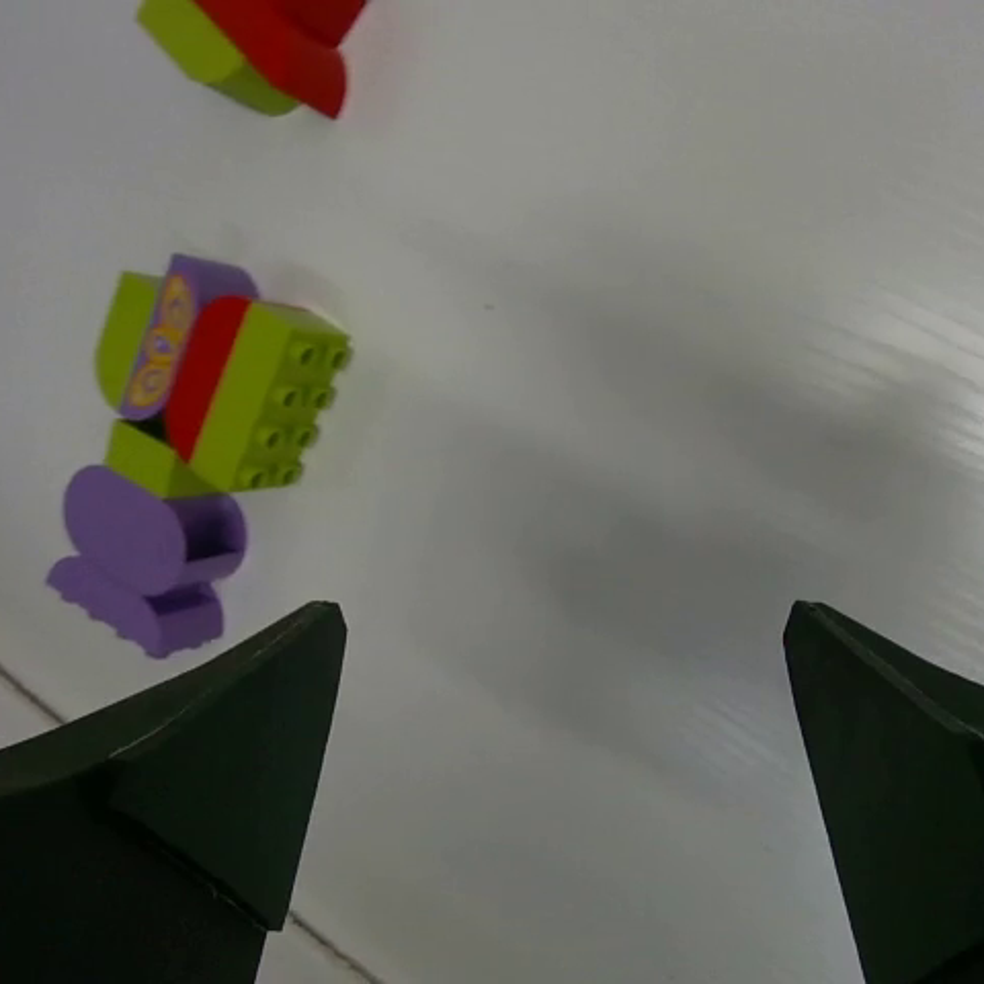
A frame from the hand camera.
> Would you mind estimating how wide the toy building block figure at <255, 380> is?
My estimate is 0.046 m.
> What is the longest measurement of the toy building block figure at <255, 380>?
0.066 m.
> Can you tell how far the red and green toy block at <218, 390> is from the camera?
That's 0.271 m.
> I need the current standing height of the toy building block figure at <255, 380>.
I'd say 0.030 m.
